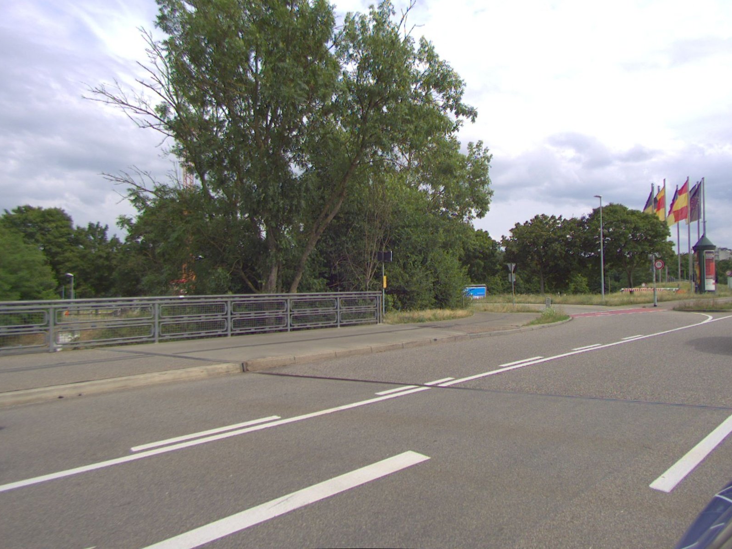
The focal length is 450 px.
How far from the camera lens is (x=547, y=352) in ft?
31.4

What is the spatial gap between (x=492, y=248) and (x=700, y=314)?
50378 mm

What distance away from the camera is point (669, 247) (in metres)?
60.7

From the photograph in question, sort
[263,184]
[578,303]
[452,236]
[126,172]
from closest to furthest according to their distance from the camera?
1. [263,184]
2. [126,172]
3. [452,236]
4. [578,303]

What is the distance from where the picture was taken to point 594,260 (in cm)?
6285

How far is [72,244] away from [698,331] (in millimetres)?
74454

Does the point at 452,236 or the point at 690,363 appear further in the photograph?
the point at 452,236

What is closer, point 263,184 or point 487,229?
point 263,184

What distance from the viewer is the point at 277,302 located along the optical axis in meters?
13.0

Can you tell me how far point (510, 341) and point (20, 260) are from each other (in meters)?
43.7

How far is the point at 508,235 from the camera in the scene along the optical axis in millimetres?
69840

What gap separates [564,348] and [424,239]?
392 inches

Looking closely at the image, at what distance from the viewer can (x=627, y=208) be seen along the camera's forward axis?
63976 millimetres

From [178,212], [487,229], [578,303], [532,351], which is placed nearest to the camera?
[532,351]

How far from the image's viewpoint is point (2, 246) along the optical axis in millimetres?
39109

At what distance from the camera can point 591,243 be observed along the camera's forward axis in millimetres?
68667

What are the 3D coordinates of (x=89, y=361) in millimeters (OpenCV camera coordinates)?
(-5001, 1510, 8226)

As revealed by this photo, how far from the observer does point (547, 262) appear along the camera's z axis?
6719 cm

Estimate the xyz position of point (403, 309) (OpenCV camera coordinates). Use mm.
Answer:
(1524, 1355, 18244)

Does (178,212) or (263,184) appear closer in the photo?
(263,184)

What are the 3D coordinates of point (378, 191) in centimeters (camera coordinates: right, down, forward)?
(51, -320, 1827)

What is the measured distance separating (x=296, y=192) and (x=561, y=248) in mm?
57534

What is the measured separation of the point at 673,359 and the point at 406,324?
7597 millimetres
